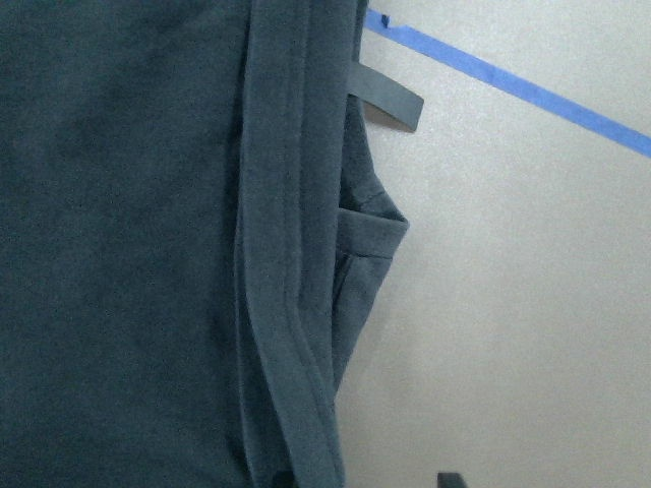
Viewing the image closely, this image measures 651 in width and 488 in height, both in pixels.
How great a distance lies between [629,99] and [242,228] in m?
0.203

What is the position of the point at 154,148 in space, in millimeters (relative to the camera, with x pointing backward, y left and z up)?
(-178, 65, 35)

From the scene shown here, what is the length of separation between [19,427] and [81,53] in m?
0.135

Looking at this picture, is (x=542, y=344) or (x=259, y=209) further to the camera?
(x=542, y=344)

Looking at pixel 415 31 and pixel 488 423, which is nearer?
pixel 488 423

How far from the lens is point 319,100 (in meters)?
0.181

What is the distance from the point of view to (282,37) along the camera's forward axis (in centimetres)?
18.5

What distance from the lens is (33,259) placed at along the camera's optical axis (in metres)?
0.164

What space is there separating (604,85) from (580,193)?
0.059 m

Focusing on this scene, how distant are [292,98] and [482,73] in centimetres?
9.7

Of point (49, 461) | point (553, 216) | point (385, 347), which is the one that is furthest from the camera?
point (553, 216)

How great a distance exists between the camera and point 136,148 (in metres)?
0.177

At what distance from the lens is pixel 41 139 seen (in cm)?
17.0

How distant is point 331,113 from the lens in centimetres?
18.1

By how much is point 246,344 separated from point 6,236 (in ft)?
0.300

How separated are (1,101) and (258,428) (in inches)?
5.91

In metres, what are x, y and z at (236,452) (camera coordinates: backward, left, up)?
(-0.167, 0.032, -0.075)

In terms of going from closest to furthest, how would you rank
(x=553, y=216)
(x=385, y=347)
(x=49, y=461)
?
(x=49, y=461) < (x=385, y=347) < (x=553, y=216)

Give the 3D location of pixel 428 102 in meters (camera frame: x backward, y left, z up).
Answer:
(-0.212, -0.046, 0.063)

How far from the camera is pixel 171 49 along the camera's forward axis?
0.185 m

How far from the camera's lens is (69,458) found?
157mm

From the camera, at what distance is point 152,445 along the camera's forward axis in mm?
162

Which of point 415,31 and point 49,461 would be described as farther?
point 415,31
